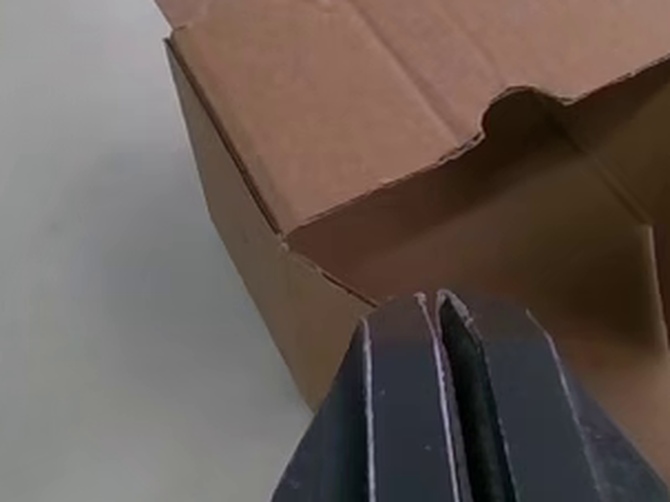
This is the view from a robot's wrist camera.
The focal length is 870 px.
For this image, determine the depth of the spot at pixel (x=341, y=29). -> Approx. 18.1 centimetres
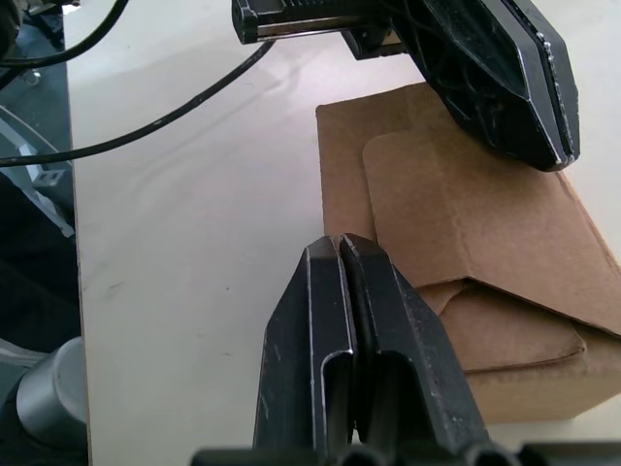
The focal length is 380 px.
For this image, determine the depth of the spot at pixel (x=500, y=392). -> Approx. 8.9 centimetres
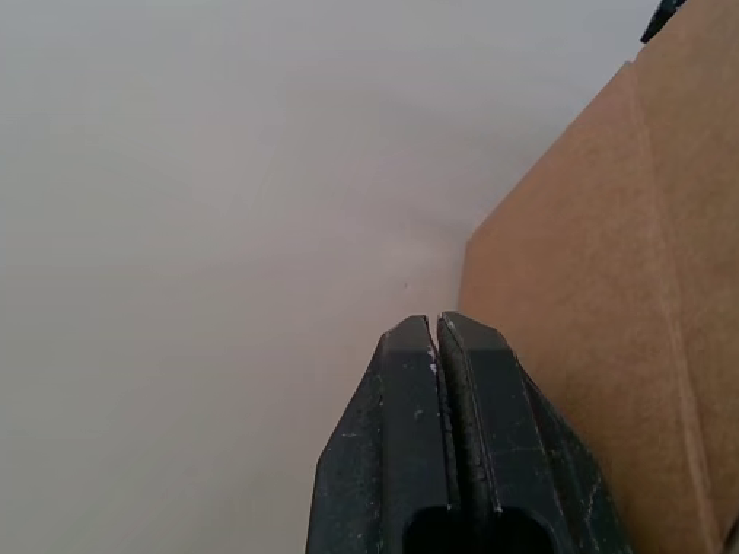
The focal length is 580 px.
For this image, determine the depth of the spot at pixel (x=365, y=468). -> Approx. 6.2 centimetres
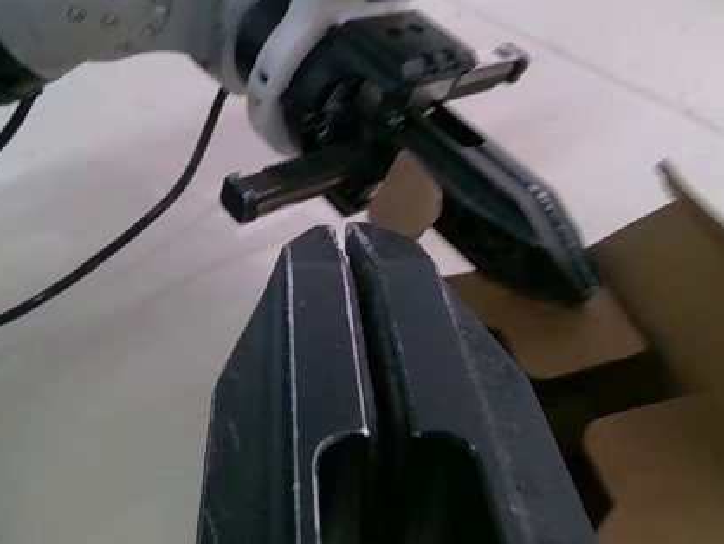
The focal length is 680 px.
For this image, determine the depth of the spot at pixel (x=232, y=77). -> Approx. 24.4 centimetres
